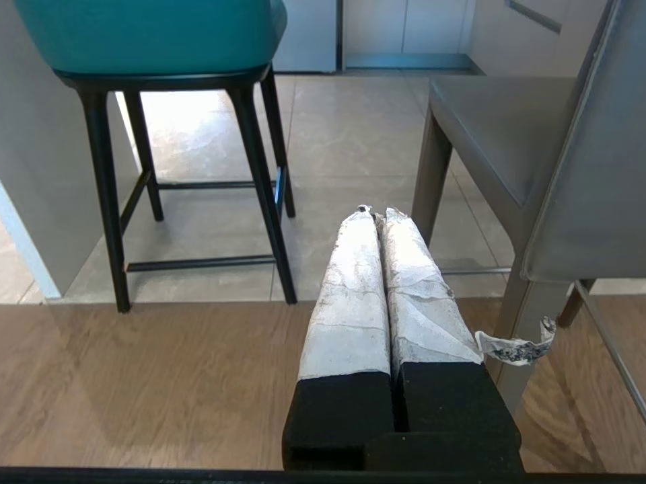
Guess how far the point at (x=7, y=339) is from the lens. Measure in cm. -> Approximately 97.4 centimeters.
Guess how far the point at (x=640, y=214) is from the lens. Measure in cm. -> Approximately 31.4 centimeters.
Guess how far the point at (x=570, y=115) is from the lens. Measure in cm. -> Approximately 28.6 centimeters.
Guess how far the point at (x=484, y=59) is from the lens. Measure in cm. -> Approximately 211.6 centimeters.
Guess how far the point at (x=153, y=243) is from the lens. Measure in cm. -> Approximately 123.4 centimeters.
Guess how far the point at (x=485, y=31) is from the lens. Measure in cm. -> Approximately 210.3 centimeters.
